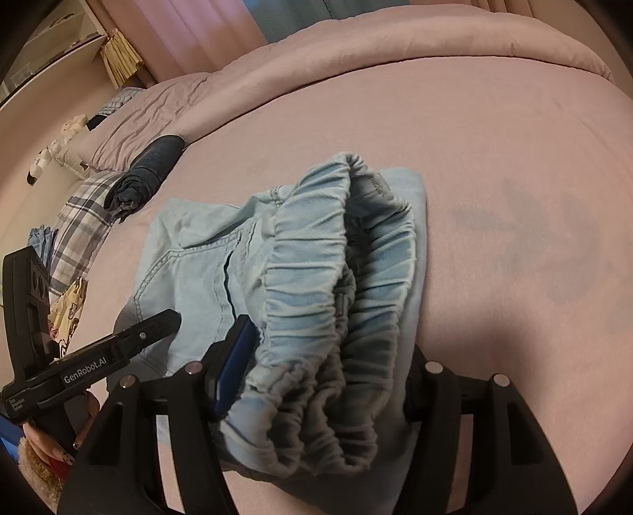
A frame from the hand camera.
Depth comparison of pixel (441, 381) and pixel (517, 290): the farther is pixel (517, 290).
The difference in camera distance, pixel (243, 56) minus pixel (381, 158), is 646 millimeters.
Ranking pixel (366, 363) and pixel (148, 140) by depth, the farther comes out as pixel (148, 140).
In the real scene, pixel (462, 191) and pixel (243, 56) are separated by 1260 millimeters, point to point.
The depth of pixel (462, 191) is 136 millimeters.
